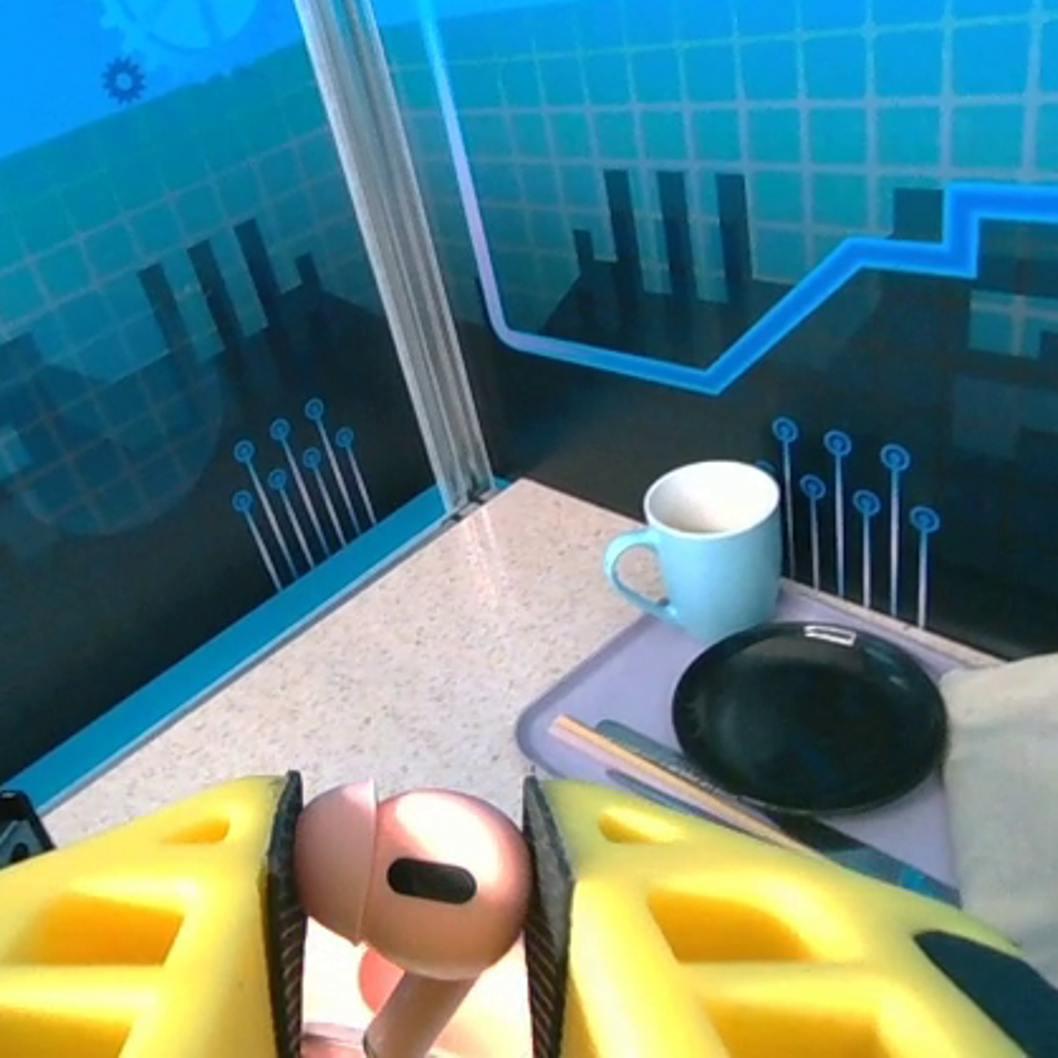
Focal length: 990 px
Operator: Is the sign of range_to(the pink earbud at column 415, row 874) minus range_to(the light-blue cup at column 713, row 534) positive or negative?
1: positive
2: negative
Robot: 2
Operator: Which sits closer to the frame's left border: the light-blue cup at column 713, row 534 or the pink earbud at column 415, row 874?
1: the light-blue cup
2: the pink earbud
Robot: 2
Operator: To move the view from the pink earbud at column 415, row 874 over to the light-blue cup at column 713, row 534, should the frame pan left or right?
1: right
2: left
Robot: 1
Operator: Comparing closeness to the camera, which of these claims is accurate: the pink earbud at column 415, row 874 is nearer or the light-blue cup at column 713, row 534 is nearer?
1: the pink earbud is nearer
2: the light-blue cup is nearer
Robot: 1
